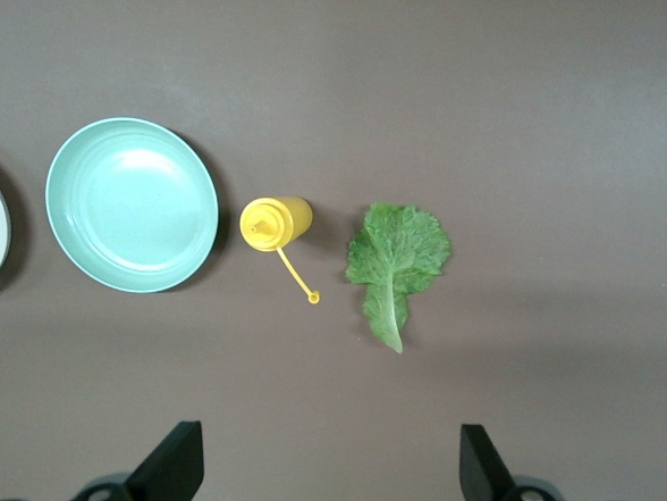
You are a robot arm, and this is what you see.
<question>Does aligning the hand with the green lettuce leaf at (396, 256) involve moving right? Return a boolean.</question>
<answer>True</answer>
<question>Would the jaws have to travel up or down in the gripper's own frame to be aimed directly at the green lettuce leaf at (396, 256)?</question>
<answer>Up</answer>
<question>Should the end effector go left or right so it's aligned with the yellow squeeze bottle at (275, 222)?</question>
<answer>Left</answer>
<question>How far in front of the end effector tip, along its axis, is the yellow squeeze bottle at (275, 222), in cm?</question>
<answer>22.3cm</answer>
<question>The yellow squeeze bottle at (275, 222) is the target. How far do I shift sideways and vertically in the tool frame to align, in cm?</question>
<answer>6.4cm left; 7.9cm up</answer>
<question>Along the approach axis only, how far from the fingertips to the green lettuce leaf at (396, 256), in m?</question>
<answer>0.355m</answer>
